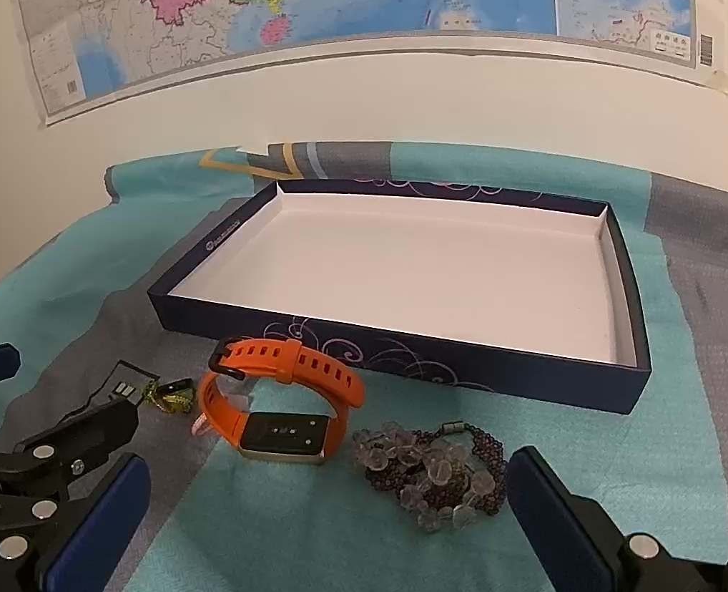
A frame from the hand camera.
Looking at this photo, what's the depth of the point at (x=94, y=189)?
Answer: Around 63.5 cm
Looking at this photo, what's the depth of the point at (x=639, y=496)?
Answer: Around 15.0 cm
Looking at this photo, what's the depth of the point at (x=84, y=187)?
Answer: Around 64.2 cm
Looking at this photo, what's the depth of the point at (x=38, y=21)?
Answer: Around 46.1 cm
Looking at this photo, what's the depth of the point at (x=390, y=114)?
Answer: Around 41.3 cm
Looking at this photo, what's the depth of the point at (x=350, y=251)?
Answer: Around 33.3 cm
